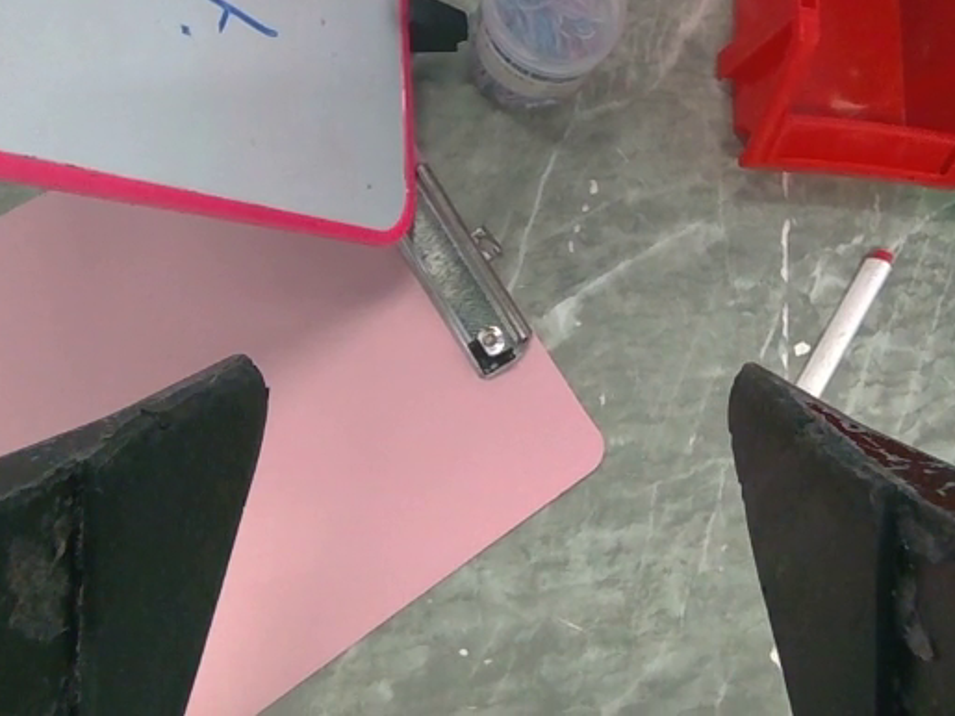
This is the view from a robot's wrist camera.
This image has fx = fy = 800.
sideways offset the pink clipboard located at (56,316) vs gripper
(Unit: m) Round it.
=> 0.18 left
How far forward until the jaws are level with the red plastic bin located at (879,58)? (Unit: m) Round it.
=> 0.28
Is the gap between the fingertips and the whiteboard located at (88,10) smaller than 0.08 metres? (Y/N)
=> N
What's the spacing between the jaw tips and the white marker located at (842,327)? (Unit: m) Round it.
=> 0.29
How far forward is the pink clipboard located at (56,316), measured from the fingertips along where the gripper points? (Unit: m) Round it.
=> 0.10
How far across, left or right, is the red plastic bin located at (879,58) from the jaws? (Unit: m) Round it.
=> 0.19 right
